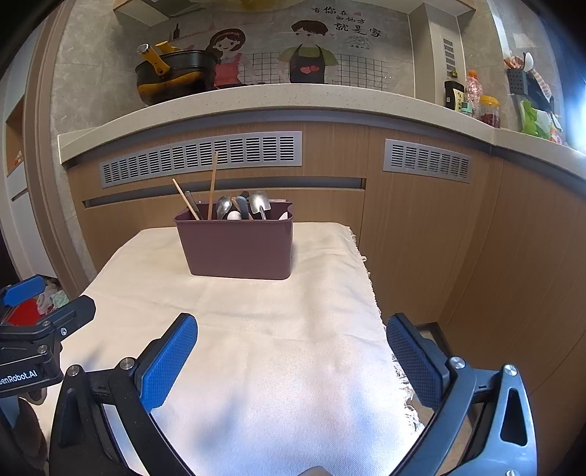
The spot at pixel (x=462, y=110): how much farther than the spot at pixel (x=140, y=377)?
Looks like 49.6 cm.

distance camera the spot at pixel (x=305, y=188)
Somewhere near 51.0 cm.

Please report the distance between the lens and the spot at pixel (x=306, y=200).
About 52.0 cm.

What is the distance between the camera and the spot at pixel (x=343, y=118)?
It's 42.5 cm away.

Say which is more distant from the camera: the spot at pixel (x=262, y=381) or the spot at pixel (x=156, y=296).
The spot at pixel (x=156, y=296) is the farther one.

Please give distance of the spot at pixel (x=262, y=381) from the spot at pixel (x=140, y=377).
About 17.5 cm.

Roughly how far is the spot at pixel (x=462, y=110) from the spot at pixel (x=343, y=118) in the actual scene?
Approximately 60.9 cm.

Estimate, in the real 3D scene, the distance from the spot at pixel (x=305, y=188) to the spot at pixel (x=156, y=296).
They're about 38.5 cm apart.

